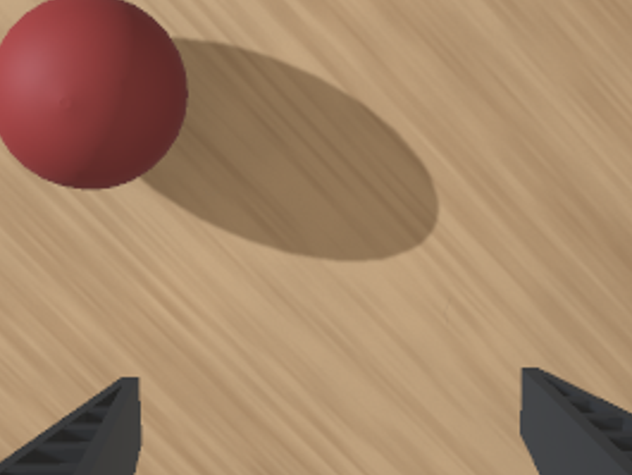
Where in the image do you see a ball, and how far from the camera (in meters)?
[87, 91], 0.238 meters

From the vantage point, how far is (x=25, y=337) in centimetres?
31.4

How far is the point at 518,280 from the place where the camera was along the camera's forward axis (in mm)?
311

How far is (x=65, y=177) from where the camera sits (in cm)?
25.4

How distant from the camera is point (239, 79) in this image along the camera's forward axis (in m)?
0.293

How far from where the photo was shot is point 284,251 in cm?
30.7
